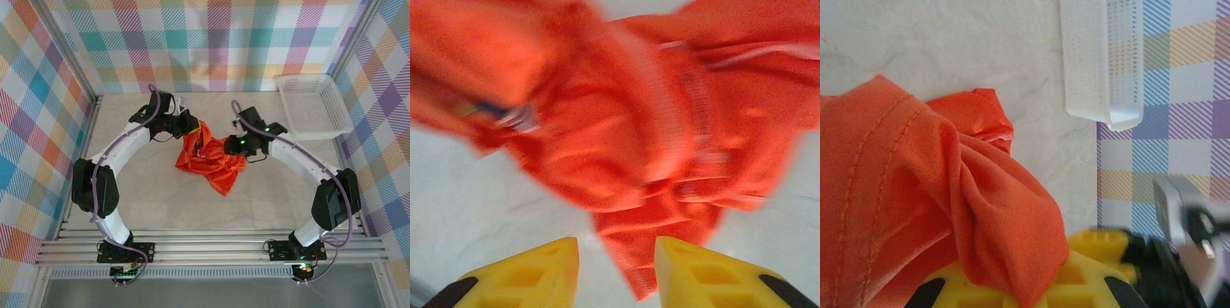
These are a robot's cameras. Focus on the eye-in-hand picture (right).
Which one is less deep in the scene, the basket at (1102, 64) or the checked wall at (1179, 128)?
The basket.
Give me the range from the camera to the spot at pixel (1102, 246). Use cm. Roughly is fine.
Roughly 22 centimeters.
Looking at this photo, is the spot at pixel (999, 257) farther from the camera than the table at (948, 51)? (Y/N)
N.
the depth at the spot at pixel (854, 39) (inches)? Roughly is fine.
Roughly 9 inches.
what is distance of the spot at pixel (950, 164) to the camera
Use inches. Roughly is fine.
Roughly 3 inches.
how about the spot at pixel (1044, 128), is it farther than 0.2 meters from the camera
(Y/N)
Y.
